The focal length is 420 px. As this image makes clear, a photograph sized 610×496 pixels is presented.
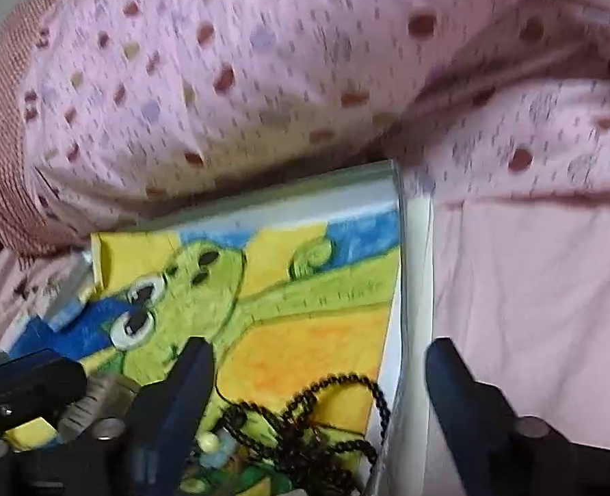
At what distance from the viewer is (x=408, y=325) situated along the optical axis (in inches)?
9.53

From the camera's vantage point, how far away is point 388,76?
24.5cm

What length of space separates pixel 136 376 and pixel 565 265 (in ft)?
1.026

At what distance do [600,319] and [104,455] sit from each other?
22.1 centimetres

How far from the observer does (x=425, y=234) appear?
0.295 m

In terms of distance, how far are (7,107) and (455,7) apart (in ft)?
1.695

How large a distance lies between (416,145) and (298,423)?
0.757 ft

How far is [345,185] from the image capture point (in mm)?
330

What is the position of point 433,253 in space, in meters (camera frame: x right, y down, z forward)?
(0.088, 0.004, 0.282)

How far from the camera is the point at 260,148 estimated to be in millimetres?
305

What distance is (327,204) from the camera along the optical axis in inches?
13.47

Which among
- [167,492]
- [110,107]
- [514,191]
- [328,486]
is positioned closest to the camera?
[167,492]

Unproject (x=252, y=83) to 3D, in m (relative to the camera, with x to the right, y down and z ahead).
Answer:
(-0.035, -0.107, 0.260)

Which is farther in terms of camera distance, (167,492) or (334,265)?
(334,265)

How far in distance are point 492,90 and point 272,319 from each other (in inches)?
9.19

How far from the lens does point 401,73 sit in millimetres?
243

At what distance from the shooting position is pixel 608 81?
21.7cm

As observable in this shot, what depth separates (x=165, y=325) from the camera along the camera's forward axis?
0.335 metres

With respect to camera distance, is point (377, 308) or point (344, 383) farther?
point (377, 308)

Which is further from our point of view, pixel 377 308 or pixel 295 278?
pixel 295 278

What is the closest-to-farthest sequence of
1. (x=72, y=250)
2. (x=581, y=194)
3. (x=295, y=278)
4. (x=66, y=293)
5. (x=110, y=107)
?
(x=581, y=194) → (x=295, y=278) → (x=110, y=107) → (x=66, y=293) → (x=72, y=250)

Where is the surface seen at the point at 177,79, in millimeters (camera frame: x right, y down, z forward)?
(-99, -130, 296)

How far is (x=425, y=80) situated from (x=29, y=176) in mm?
422
